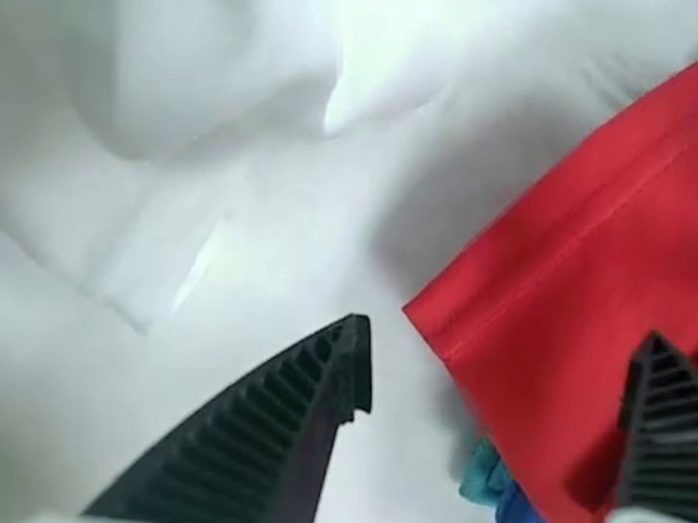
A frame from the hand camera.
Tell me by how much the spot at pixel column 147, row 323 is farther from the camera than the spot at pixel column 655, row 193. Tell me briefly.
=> I'd say 3.4cm.
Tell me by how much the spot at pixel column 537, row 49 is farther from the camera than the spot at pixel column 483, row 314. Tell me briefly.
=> I'd say 2.4cm.
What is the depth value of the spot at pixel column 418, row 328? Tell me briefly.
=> 16.0cm.
